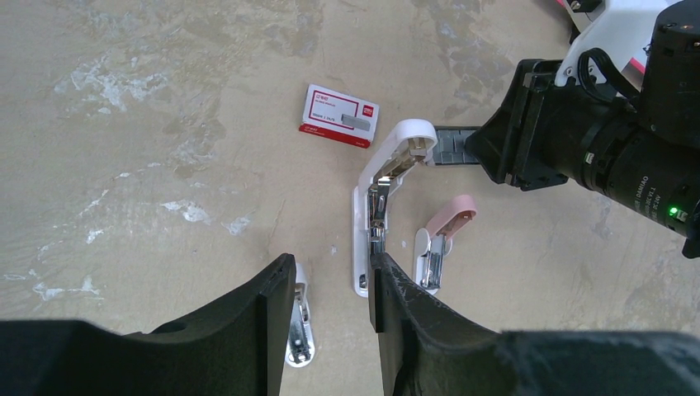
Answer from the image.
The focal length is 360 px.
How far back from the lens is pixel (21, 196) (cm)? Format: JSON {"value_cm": 25.7}
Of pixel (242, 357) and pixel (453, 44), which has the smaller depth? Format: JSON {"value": "pixel (242, 357)"}
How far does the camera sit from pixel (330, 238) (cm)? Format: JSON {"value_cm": 32.9}
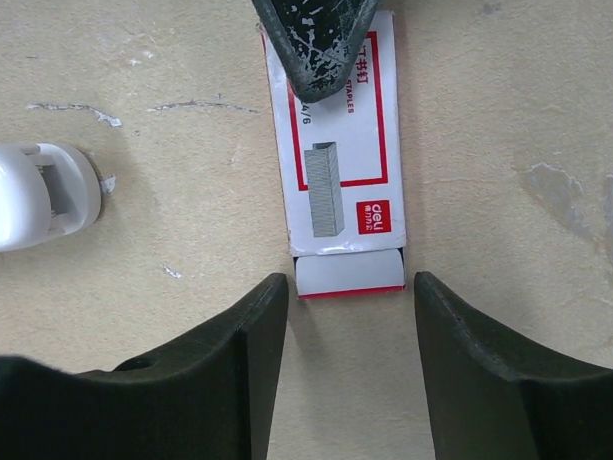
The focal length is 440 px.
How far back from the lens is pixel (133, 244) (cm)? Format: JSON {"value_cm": 15.8}
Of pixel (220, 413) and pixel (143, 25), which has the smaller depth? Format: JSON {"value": "pixel (220, 413)"}
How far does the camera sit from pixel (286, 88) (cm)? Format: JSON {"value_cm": 13.2}
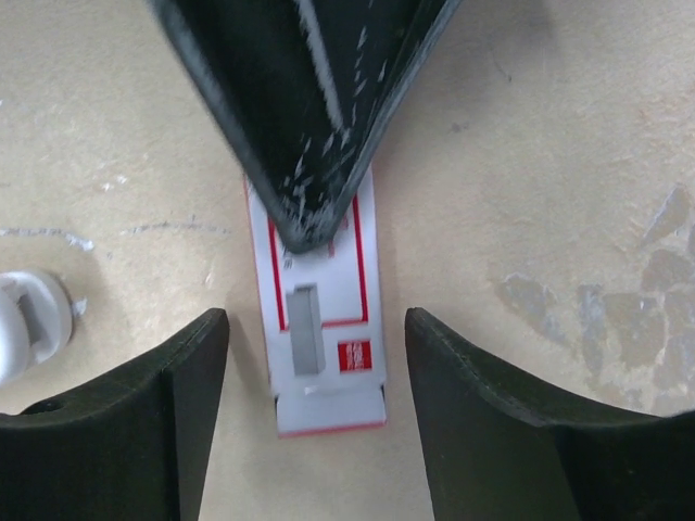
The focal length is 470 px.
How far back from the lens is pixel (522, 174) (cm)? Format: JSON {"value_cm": 15.7}
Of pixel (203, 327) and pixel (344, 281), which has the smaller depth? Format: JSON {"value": "pixel (203, 327)"}
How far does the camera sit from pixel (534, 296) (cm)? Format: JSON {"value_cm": 16.4}
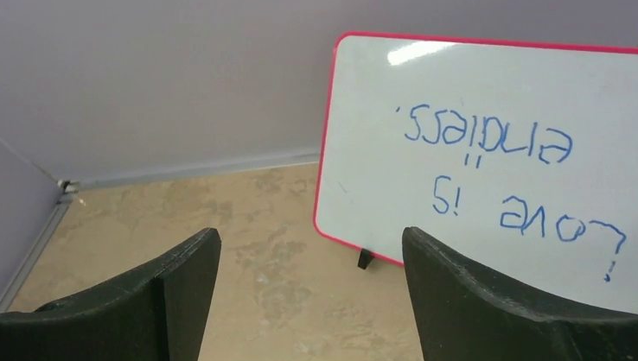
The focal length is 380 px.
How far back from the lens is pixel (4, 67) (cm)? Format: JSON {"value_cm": 66.9}
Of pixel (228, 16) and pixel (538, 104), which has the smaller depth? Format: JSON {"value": "pixel (538, 104)"}
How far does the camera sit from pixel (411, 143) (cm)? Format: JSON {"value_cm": 48.3}
